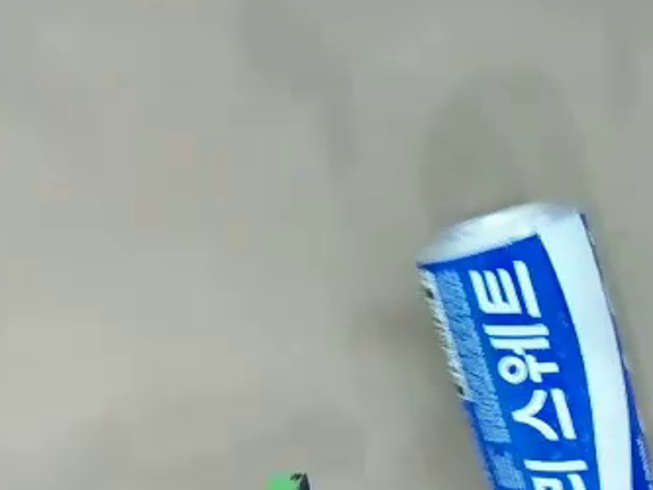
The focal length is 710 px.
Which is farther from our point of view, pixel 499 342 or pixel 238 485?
pixel 238 485

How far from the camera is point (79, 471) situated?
10.47 inches

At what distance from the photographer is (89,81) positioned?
24.8 centimetres

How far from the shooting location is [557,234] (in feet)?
0.569

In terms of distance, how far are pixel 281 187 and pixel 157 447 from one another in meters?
0.109

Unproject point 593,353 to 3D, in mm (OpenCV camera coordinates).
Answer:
(70, 29, 176)

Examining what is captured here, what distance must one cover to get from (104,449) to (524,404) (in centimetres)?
16.5

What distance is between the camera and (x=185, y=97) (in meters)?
0.240

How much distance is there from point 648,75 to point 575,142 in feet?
0.109

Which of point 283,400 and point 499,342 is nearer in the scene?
point 499,342

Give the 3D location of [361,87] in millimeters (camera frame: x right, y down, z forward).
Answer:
(11, -51, 228)

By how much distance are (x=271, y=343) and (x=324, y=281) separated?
0.096ft

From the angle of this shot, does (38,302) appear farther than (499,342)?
Yes

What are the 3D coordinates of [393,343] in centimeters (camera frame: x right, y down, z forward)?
(2.2, 3.3, 23.4)

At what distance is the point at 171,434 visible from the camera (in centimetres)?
25.5

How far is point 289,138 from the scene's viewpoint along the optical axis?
23.4 centimetres

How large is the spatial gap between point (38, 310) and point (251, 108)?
0.115 metres

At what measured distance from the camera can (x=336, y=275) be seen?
236mm

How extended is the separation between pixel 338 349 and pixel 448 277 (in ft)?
0.219

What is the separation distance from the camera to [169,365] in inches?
9.91

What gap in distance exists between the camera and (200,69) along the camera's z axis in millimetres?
238
